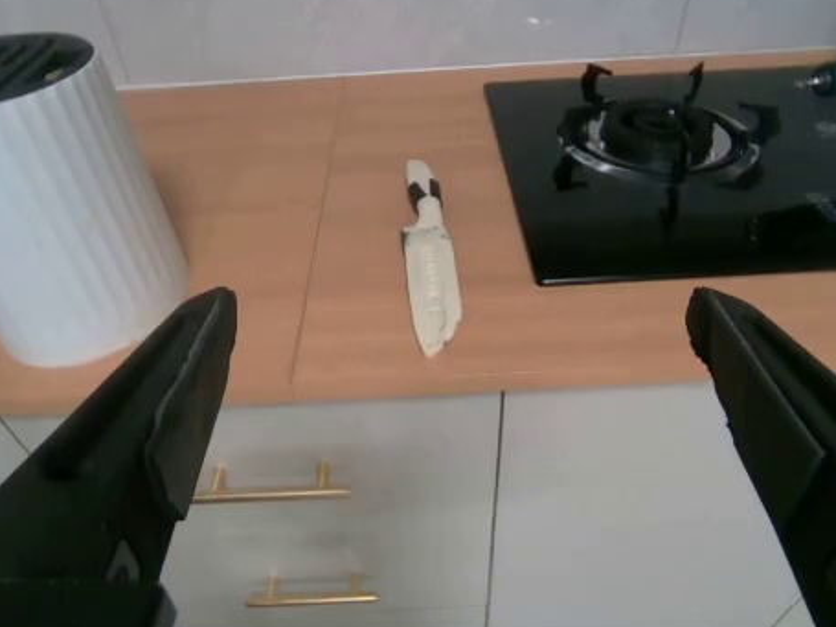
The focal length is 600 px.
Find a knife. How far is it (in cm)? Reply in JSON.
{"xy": [434, 293], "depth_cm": 48.0}
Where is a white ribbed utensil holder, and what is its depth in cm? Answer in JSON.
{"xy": [17, 173], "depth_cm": 35.0}
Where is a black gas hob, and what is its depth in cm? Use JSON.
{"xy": [684, 173], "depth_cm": 60.8}
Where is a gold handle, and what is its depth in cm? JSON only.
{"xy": [324, 491], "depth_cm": 51.8}
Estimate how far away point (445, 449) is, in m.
0.52
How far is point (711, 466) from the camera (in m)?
0.56
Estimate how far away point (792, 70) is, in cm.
80.0
